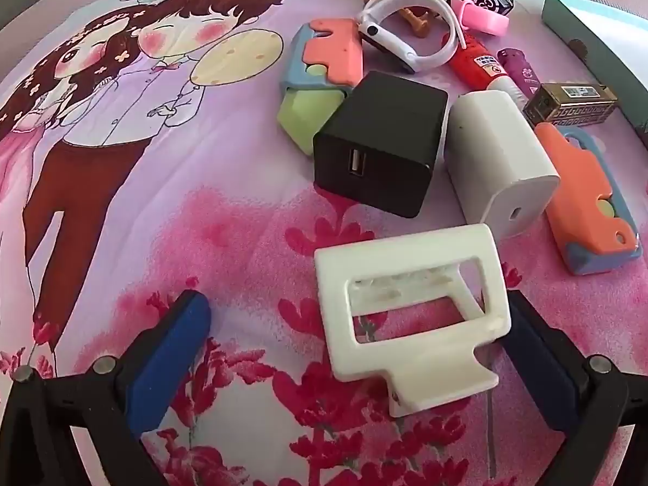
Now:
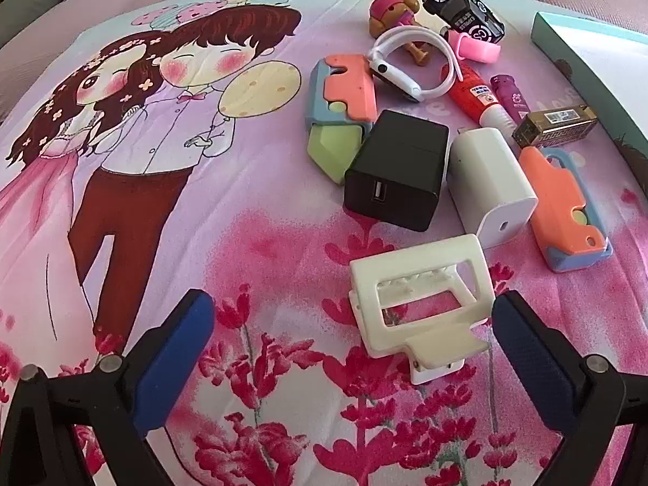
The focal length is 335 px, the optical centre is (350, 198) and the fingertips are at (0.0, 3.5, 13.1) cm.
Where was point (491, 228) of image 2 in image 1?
[499, 215]
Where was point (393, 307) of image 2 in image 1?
[368, 315]
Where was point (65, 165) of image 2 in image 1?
[30, 139]
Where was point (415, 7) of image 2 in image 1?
out of view
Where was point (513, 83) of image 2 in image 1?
[523, 58]
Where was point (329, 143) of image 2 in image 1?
[302, 108]
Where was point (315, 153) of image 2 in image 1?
[285, 120]
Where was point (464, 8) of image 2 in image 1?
out of view
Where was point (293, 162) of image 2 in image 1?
[260, 132]
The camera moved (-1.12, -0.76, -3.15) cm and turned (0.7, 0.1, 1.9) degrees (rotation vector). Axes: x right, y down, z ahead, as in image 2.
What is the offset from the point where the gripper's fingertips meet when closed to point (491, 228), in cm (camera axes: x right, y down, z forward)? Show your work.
Match in image 1: (499, 215)
Lens distortion: small
Without the rotation = (499, 215) rotated by (-0.7, -0.1, -1.9) degrees = (499, 214)
Shift in y = 214 - 228 = -14 px
Pixels from centre = 214 - 198 = 16 px
Depth = (focal length · move down - pixels from centre · move ahead) / shift = (335 · (-0.76) - 16 · (-3.15)) / (-14) = (-254.6 - (-50.4)) / (-14) = -204.2 / (-14) = 14.6 cm
Right of the camera ≈ 6.6 cm
Down from the camera ≈ 1.4 cm
Offset = (right, down, depth) - fingertips = (6.6, 1.4, 14.6) - (0.0, 3.5, 13.1) = (6.6, -2.1, 1.5) cm
Is that point where the fingertips would close? no
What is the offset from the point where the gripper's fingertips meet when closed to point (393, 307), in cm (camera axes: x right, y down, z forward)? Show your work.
Match in image 1: (368, 315)
Lens distortion: small
Without the rotation = (368, 315) rotated by (-0.7, -0.1, -1.9) degrees = (371, 319)
Shift in x = 371 - 393 = -22 px
Pixels from centre = 371 - 350 = 21 px
Depth = (focal length · move right - pixels from centre · move ahead) / shift = (335 · (-1.12) - 21 · (-3.15)) / (-22) = (-375.2 - (-66.15)) / (-22) = -309.05 / (-22) = 14.0 cm
Right of the camera ≈ 1.9 cm
Down from the camera ≈ 4.8 cm
Offset = (right, down, depth) - fingertips = (1.9, 4.8, 14.0) - (0.0, 3.5, 13.1) = (1.9, 1.3, 0.9) cm
Is that point where the fingertips would close? maybe
